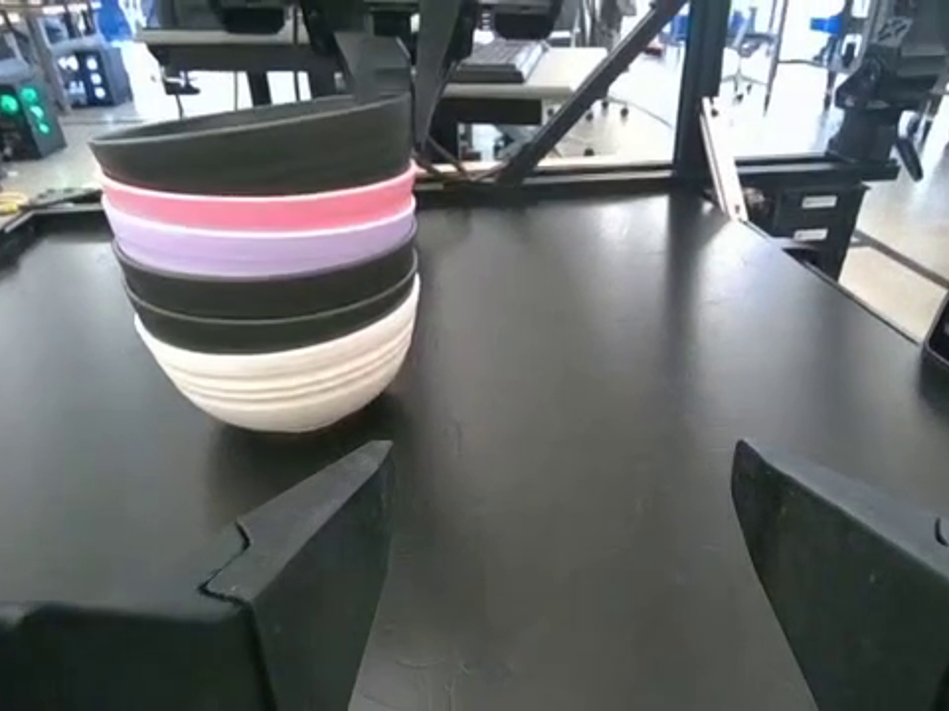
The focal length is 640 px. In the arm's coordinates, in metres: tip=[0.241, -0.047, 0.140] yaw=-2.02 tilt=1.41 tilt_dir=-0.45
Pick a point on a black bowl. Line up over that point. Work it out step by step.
Black bowl: at (323, 145)
Spot straight below the gripper: below the image
Offset right in the image ≈ -0.086 m
Offset up in the image ≈ 0.178 m
Image right, in the arm's axes = (cos(yaw), sin(yaw)) = (cos(-2.02), sin(-2.02)) = (-0.434, -0.901)
Image up, in the arm's axes = (-sin(yaw), cos(yaw)) = (0.901, -0.434)
Move = offset right · image right + offset up · image up = -0.086 · (-0.434, -0.901) + 0.178 · (0.901, -0.434) = (0.198, 0.000) m
Target = tip + move = (0.241, -0.047) + (0.198, 0.000) = (0.439, -0.047) m
Distance to move = √(0.198² + 0.000²) = 0.198 m
Lined up before moving (within 0.02 m)? 0.198 ≥ 0.02, so no
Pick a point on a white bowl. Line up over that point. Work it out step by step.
White bowl: at (289, 392)
Spot straight below the gripper: below the image
Offset right in the image ≈ -0.116 m
Offset up in the image ≈ 0.168 m
Image right, in the arm's axes = (cos(yaw), sin(yaw)) = (cos(-2.02), sin(-2.02)) = (-0.434, -0.901)
Image up, in the arm's axes = (-sin(yaw), cos(yaw)) = (0.901, -0.434)
Move = offset right · image right + offset up · image up = -0.116 · (-0.434, -0.901) + 0.168 · (0.901, -0.434) = (0.202, 0.032) m
Target = tip + move = (0.241, -0.047) + (0.202, 0.032) = (0.443, -0.015) m
Distance to move = √(0.202² + 0.032²) = 0.205 m
Lined up before moving (within 0.02 m)? 0.205 ≥ 0.02, so no
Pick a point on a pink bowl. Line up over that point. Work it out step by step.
Pink bowl: at (323, 210)
Spot straight below the gripper: below the image
Offset right in the image ≈ -0.088 m
Offset up in the image ≈ 0.174 m
Image right, in the arm's axes = (cos(yaw), sin(yaw)) = (cos(-2.02), sin(-2.02)) = (-0.434, -0.901)
Image up, in the arm's axes = (-sin(yaw), cos(yaw)) = (0.901, -0.434)
Move = offset right · image right + offset up · image up = -0.088 · (-0.434, -0.901) + 0.174 · (0.901, -0.434) = (0.195, 0.004) m
Target = tip + move = (0.241, -0.047) + (0.195, 0.004) = (0.436, -0.043) m
Distance to move = √(0.195² + 0.004²) = 0.195 m
Lined up before moving (within 0.02 m)? 0.195 ≥ 0.02, so no
